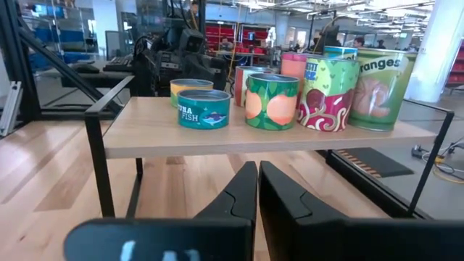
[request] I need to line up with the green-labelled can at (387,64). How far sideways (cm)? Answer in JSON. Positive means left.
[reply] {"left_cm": -17.8}
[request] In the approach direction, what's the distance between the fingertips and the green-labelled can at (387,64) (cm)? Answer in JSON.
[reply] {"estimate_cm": 19.9}
